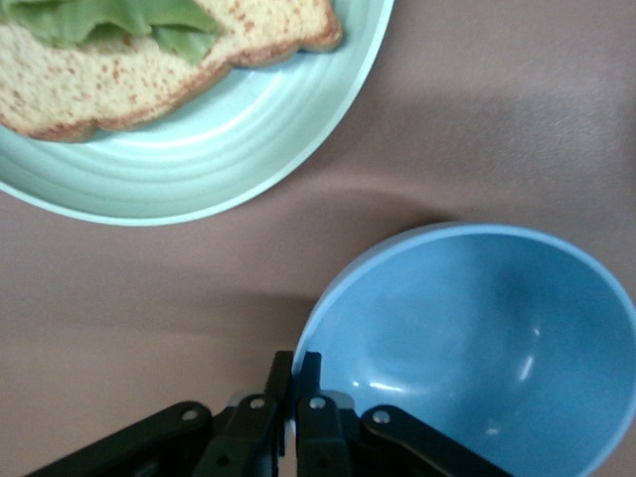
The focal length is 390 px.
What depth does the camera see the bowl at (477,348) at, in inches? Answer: Roughly 7.8 inches from the viewpoint.
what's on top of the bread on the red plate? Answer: something green and leafy, but the plate is pale green, not red
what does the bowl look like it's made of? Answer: it looks like smooth, shiny plastic or glazed ceramic.
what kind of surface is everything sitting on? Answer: a plain brownish-grey surface
